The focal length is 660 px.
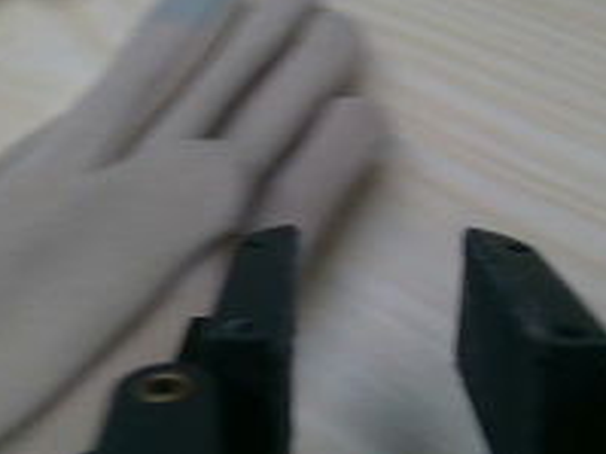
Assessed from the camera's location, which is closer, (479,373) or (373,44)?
(479,373)

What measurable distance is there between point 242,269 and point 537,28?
0.137m

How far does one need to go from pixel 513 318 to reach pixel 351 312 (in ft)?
0.221

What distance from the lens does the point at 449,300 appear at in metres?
0.143

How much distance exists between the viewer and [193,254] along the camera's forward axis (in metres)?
0.124

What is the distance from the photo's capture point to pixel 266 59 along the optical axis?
0.533 feet

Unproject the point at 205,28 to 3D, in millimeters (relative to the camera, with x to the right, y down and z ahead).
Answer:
(-24, -50, 167)

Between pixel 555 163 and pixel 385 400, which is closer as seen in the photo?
pixel 385 400

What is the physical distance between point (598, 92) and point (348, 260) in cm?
8.2

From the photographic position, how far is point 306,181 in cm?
13.4

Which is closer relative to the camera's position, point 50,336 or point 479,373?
point 479,373

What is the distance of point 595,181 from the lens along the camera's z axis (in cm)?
15.7

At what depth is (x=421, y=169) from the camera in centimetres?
16.1

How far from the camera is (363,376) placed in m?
0.134

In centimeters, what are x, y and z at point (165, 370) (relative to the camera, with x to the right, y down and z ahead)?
(-1.4, 1.5, 6.9)

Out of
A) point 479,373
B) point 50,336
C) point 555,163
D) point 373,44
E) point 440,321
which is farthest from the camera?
point 373,44

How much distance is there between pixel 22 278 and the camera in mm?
128

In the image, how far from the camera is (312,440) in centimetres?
12.8

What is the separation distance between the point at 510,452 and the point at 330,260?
0.076m

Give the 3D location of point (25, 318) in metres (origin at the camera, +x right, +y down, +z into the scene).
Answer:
(-0.051, 0.017, 0.122)

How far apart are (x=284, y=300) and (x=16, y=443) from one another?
0.060m

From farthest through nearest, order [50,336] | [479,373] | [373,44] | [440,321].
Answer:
1. [373,44]
2. [440,321]
3. [50,336]
4. [479,373]

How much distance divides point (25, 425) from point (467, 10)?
154 millimetres
